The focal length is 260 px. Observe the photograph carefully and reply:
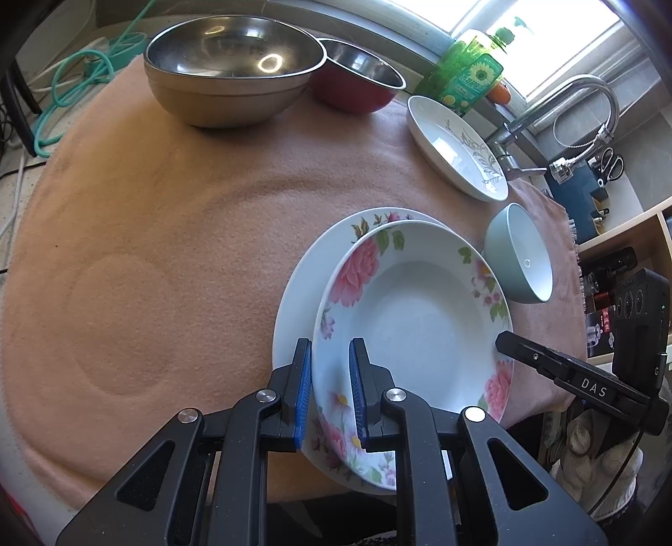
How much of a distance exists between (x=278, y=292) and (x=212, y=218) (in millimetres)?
65

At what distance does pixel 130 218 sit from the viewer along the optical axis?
0.423ft

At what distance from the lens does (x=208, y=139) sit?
163 millimetres

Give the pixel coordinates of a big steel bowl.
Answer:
(231, 63)

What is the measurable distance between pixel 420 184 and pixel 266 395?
235 mm

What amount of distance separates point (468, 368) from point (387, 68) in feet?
1.069

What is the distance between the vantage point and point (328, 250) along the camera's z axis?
0.480 feet

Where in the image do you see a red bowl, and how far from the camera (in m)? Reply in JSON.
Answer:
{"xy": [357, 80], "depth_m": 0.179}

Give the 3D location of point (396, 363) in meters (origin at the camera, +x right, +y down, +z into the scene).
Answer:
(0.043, 0.055, 0.159)

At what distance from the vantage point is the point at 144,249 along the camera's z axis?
0.424 ft

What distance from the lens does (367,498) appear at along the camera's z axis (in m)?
0.137

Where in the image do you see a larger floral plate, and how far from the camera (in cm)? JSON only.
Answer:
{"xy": [303, 286], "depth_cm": 13.5}

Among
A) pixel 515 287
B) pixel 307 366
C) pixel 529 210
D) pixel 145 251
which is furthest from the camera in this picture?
pixel 529 210

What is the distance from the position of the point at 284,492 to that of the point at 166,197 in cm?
20.9

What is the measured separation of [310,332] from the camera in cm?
13.0

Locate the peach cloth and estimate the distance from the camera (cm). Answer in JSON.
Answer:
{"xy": [168, 210], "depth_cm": 14.1}

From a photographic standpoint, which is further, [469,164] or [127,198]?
[469,164]

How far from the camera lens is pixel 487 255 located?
0.725ft

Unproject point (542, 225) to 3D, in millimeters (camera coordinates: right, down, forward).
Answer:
(427, -108, 383)

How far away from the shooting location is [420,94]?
353 millimetres

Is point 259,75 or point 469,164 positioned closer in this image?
point 259,75
